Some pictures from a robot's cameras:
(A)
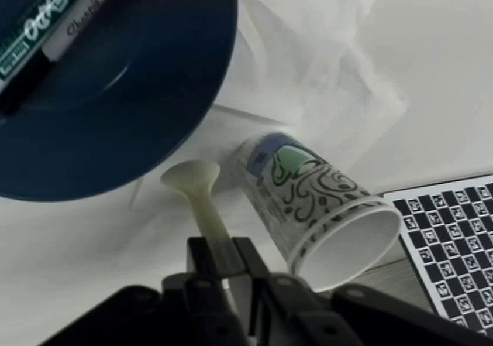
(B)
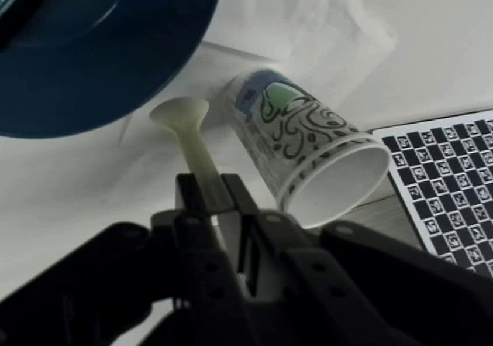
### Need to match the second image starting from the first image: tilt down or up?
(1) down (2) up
1

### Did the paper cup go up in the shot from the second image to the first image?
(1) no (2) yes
1

